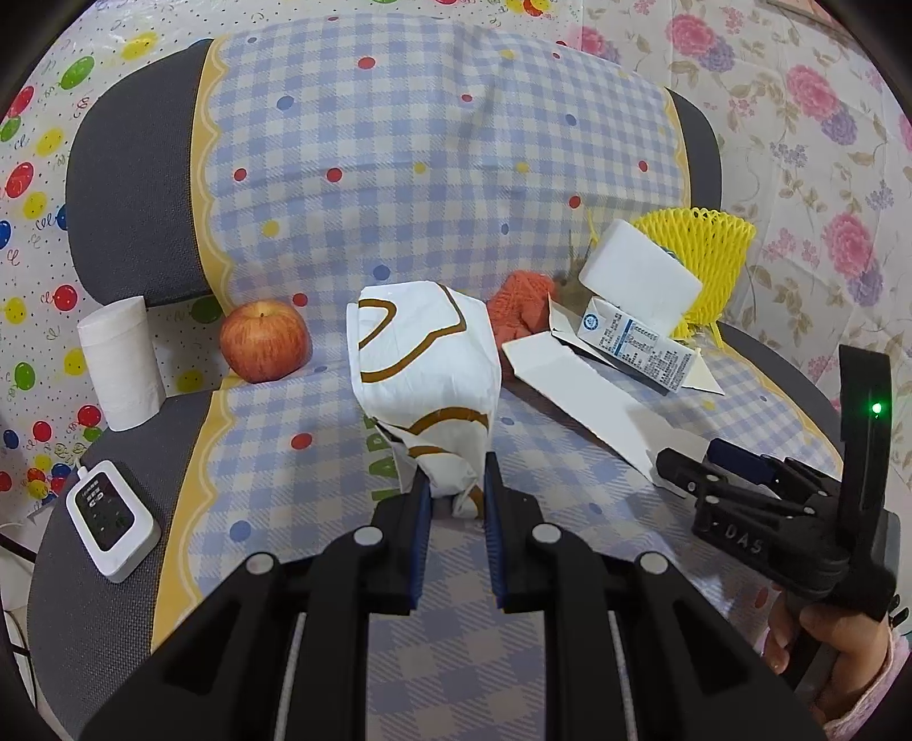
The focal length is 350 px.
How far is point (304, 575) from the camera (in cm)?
6.7
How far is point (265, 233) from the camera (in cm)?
24.5
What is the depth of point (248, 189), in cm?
22.0
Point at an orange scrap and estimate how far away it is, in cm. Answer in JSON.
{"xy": [521, 302], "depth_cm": 33.8}
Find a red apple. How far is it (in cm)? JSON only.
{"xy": [265, 342], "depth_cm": 25.6}
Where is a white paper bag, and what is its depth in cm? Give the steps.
Position in the image: (424, 365)
Endpoints: (359, 405), (499, 397)
Span in the image = sqrt((499 - 359)^2 + (405 - 397)^2) = 140 px
Real span: about 5.4 cm
Depth = focal length * real span / span in the image = 350 * 5.4 / 140 = 13.5 cm
